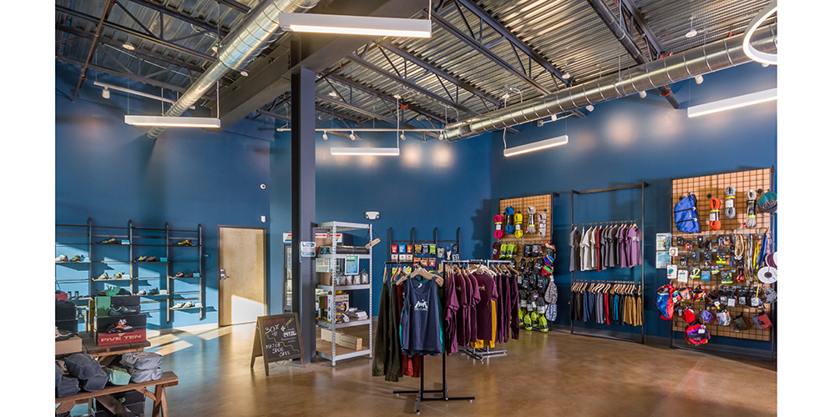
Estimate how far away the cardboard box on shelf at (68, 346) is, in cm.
353.9
